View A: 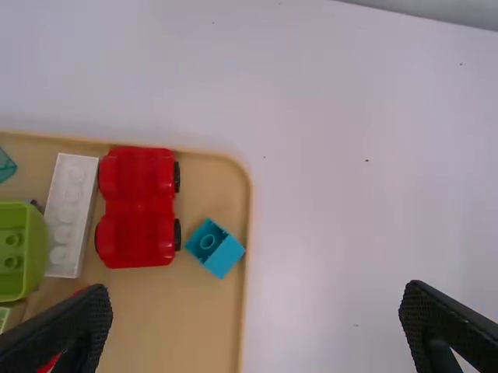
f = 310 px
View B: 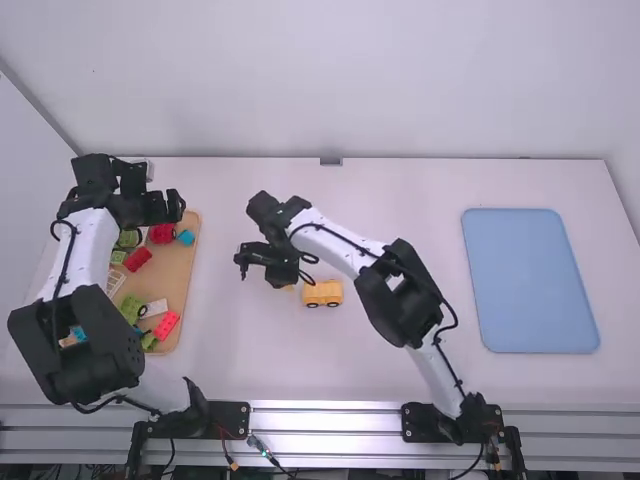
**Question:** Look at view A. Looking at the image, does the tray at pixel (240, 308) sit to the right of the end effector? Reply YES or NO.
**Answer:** NO.

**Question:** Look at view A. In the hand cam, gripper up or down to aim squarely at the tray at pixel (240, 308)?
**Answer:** Camera frame says down.

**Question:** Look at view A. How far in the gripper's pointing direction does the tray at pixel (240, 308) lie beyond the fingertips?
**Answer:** It's 0.121 m.

